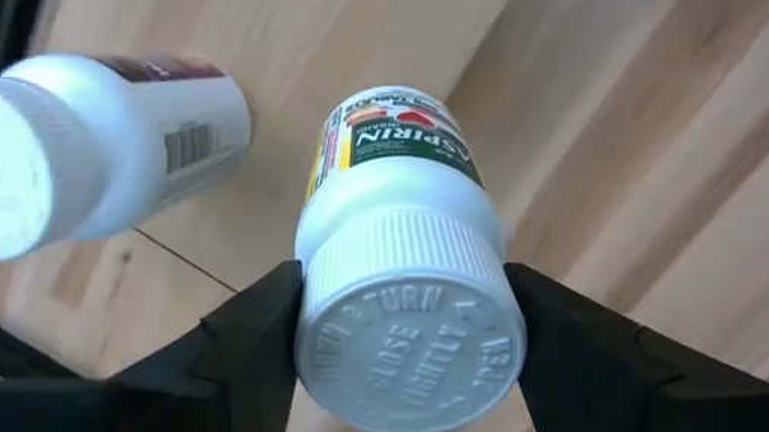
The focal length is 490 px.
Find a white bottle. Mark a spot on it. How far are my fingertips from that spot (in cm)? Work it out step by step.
Where the fingertips would meet: pixel (412, 286), depth ≈ 11.0 cm
White bottle: pixel (43, 151), depth ≈ 14.0 cm
Forward = object depth - fingertip depth = 14.0 - 11.0 = 3.0 cm
Right of the fingertips ≈ -10.4 cm
Down from the fingertips ≈ -3.3 cm
Total distance = sqrt(forward^2 + right^2 + down^2) = sqrt(3.0^2 + (-10.4)^2 + (-3.3)^2) = 11.3 cm
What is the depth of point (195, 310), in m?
0.368
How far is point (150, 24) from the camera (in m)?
0.296
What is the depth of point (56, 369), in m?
0.392
